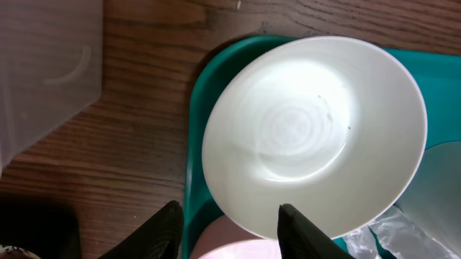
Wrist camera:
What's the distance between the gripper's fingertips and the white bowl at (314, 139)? 94 mm from the fingertips.
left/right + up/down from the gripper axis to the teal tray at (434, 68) It's 142 mm right and 40 mm up in the gripper's frame.
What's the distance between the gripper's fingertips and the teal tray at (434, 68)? 174 mm from the fingertips.
